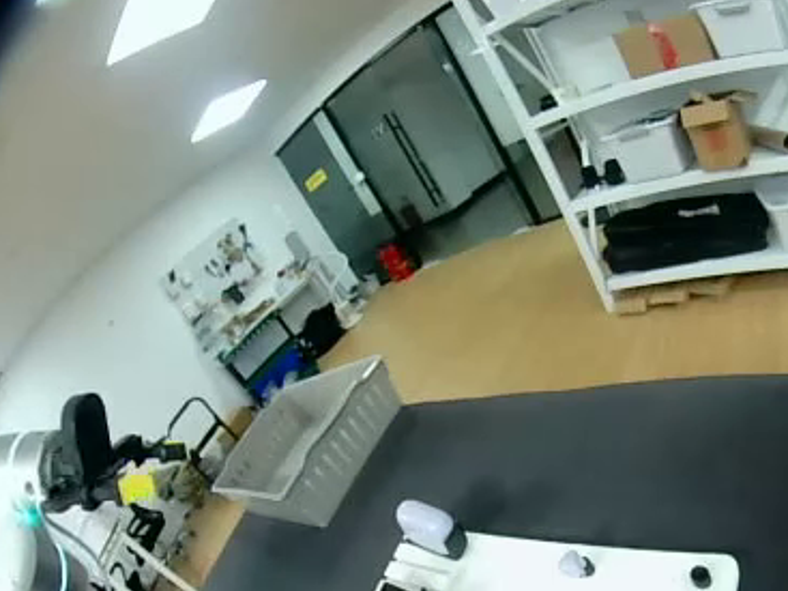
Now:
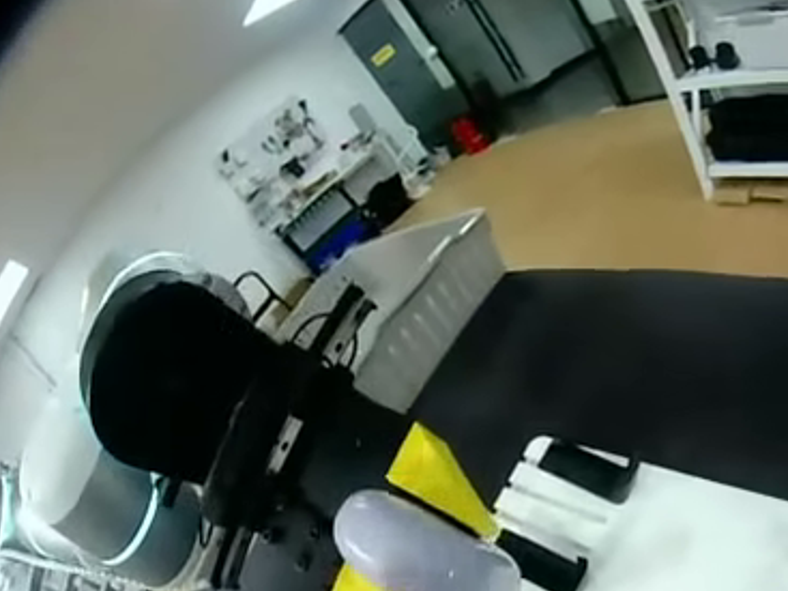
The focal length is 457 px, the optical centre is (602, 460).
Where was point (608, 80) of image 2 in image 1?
[520, 200]
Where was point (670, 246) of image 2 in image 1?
[576, 361]
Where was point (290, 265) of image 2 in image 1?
[234, 392]
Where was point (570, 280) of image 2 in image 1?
[444, 410]
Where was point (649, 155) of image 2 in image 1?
[558, 273]
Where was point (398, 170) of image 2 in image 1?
[331, 299]
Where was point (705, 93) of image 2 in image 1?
[600, 210]
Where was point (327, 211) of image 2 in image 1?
[266, 340]
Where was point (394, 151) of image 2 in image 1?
[326, 279]
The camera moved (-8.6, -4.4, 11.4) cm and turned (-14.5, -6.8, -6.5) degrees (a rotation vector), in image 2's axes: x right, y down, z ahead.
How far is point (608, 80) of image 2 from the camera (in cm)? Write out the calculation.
In image 1: (520, 200)
Lens distortion: too large to triangulate
Estimated depth ≈ 278.6 cm
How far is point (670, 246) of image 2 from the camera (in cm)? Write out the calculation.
In image 1: (576, 361)
Lens distortion: too large to triangulate
Estimated depth ≈ 165.4 cm
